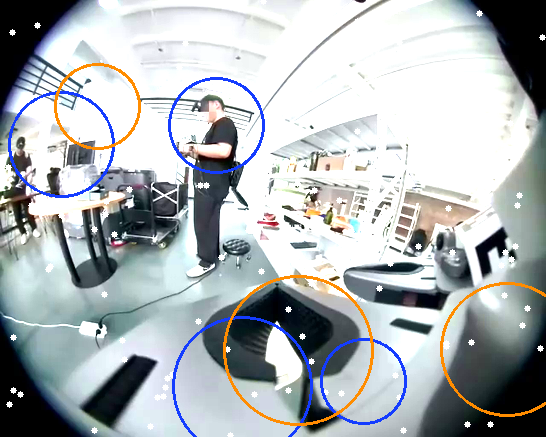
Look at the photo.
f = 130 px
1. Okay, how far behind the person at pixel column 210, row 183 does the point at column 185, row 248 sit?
about 0.52 metres
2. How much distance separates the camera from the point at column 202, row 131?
about 3.22 metres
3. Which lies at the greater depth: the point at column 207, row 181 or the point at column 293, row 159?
the point at column 293, row 159
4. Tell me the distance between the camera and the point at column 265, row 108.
about 2.09 metres
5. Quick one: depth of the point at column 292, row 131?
about 2.59 metres
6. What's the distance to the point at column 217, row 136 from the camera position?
about 0.86 metres
